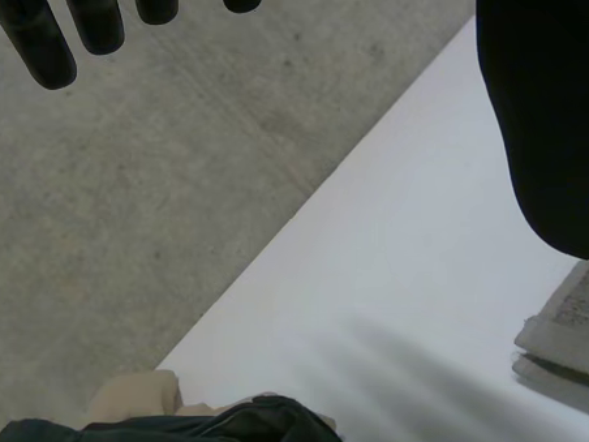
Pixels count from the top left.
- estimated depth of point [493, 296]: 12.8in
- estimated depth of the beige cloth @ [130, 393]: 18.1in
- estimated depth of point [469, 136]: 19.7in
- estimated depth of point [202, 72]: 25.8in
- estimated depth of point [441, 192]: 18.1in
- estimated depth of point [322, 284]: 19.6in
